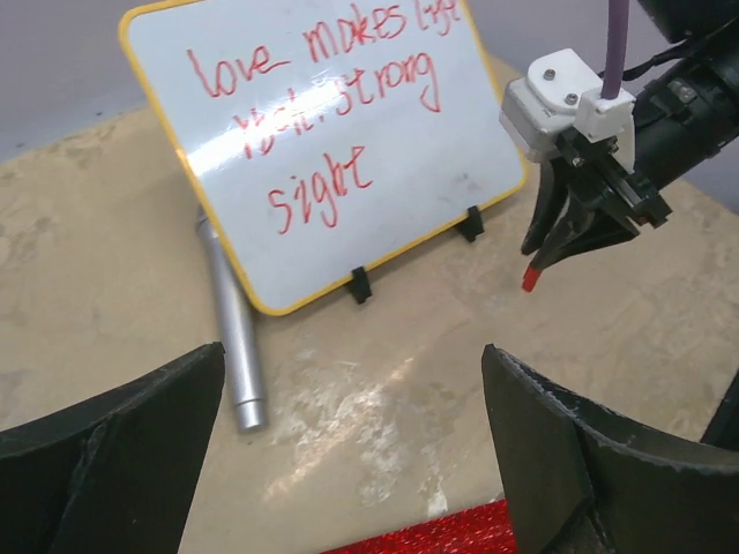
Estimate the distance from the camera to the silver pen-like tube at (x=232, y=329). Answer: 15.2 inches
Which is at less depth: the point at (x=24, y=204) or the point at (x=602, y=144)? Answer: the point at (x=602, y=144)
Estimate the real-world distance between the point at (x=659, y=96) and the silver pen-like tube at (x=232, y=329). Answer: 13.7 inches
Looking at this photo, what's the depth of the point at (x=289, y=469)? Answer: 14.2 inches
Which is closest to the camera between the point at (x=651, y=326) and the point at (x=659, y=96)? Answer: the point at (x=659, y=96)
